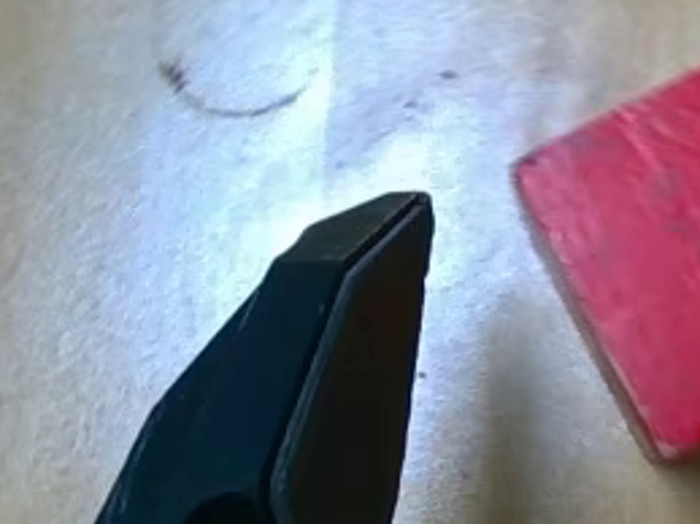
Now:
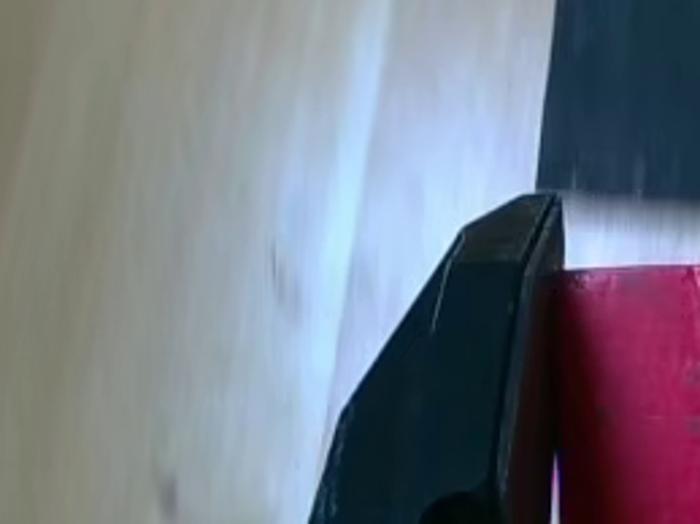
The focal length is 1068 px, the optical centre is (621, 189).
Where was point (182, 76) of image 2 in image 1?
out of view
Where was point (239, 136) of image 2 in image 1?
out of view
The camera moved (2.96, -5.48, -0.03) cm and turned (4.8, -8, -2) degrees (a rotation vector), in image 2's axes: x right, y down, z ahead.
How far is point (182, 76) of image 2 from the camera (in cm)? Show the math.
Same point in image 1: out of view, so can't triangulate
Estimated depth ≈ 20.0 cm
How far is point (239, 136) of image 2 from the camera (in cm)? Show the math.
Same point in image 1: out of view, so can't triangulate
Estimated depth ≈ 19.5 cm
